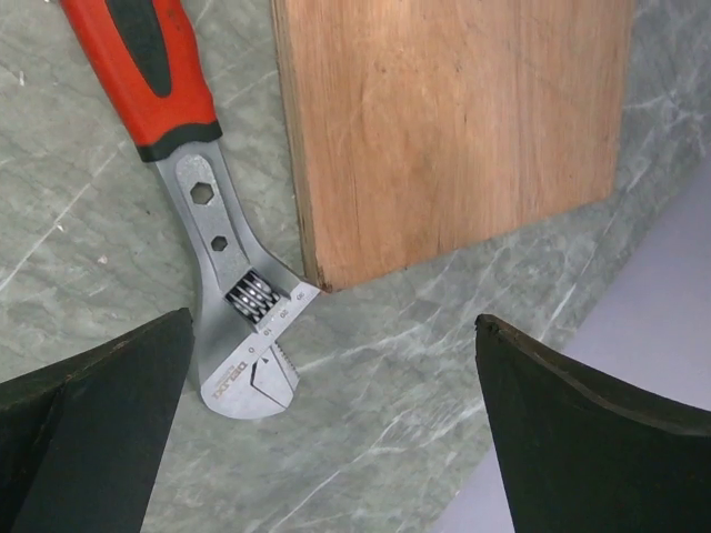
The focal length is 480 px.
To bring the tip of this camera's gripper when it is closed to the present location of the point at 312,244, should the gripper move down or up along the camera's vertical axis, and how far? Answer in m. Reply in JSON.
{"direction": "up", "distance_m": 0.027}

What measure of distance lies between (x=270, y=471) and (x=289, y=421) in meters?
0.029

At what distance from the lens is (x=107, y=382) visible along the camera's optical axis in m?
0.098

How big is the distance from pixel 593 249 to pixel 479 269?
0.386ft

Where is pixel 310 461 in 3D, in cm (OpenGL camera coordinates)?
(-2.4, -10.5, -25.9)

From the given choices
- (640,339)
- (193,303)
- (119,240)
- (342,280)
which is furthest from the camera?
(640,339)

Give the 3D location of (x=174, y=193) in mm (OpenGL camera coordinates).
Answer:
(-64, 26, -169)

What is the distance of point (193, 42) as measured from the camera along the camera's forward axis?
15.6cm

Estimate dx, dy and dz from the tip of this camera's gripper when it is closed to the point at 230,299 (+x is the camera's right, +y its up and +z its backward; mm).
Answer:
(-42, 5, -44)

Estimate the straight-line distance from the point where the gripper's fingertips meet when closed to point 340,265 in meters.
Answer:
0.070

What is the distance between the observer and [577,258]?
34.1 cm

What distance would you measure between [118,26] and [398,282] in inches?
6.60

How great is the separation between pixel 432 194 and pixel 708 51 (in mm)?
278

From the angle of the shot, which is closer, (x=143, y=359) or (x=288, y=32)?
(x=143, y=359)

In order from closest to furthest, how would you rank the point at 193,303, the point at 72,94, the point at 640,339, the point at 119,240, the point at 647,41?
the point at 72,94
the point at 119,240
the point at 193,303
the point at 647,41
the point at 640,339

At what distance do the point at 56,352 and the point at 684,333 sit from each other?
384mm

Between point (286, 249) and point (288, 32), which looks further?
point (286, 249)

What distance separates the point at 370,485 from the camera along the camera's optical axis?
0.293 metres

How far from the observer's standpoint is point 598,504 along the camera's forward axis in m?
0.077

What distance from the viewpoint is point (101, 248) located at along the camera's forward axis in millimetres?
172

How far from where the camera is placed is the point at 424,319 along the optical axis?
27.5cm

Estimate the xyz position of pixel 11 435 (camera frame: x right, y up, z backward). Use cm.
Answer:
(-5.1, -2.5, -7.1)

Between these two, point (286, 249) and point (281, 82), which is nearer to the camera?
point (281, 82)

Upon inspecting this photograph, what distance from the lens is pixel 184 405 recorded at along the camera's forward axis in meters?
0.209

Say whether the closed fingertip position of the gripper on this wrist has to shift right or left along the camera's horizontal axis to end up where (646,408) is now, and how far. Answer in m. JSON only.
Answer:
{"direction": "right", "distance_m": 0.055}

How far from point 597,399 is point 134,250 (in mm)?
160

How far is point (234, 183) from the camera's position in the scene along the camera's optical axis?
192 millimetres
